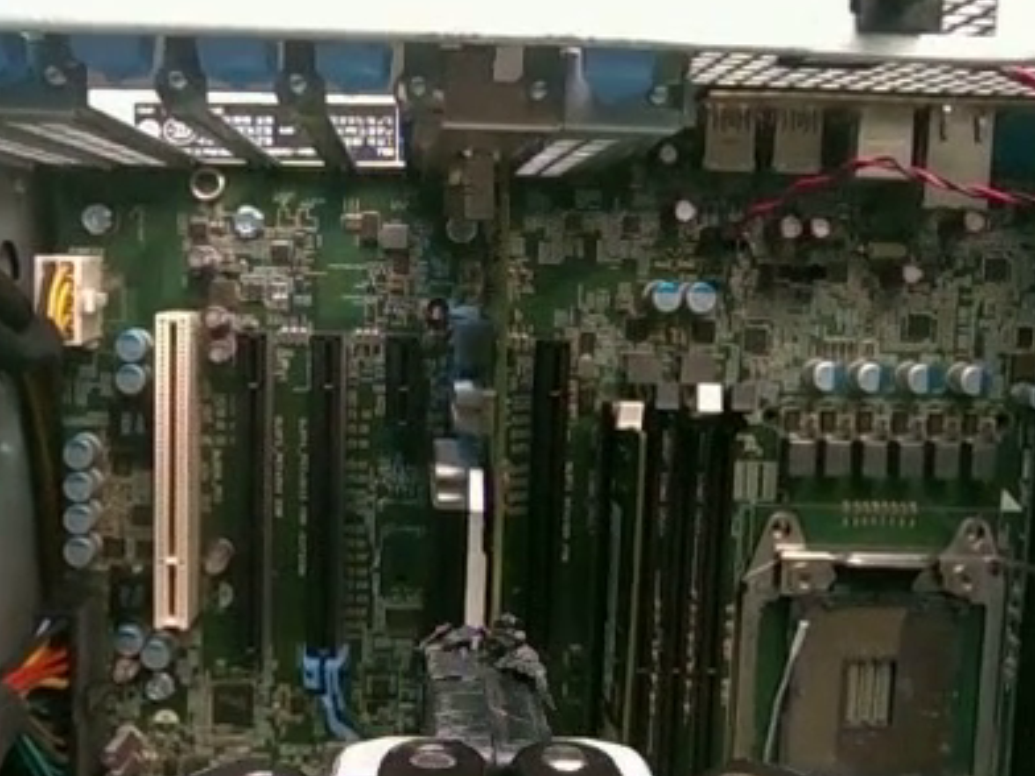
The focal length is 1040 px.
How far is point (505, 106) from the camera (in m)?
0.177
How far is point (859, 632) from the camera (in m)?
0.296
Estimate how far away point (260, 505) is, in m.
0.284
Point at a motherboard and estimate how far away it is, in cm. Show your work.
Position in the image: (690, 410)
Endpoints: (65, 433), (1034, 470)
Size in the image = sqrt((1034 - 65)^2 + (470 - 433)^2) = 970 px
Real size ≈ 27.4 cm
Distance = focal length * real size / size in the image = 1040 * 27.4 / 970 = 29.4 cm
